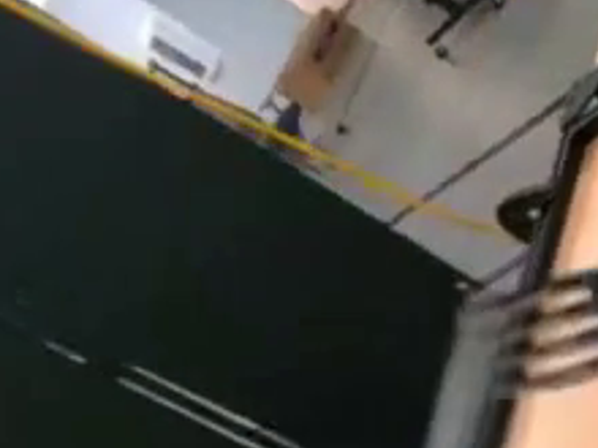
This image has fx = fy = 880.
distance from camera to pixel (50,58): 2.67 metres.
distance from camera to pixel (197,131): 2.80 metres.
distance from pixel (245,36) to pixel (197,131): 2.91 metres.
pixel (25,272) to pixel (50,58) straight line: 0.67 metres.
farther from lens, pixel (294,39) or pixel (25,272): Pixel (294,39).
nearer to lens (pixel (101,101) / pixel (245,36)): Pixel (101,101).
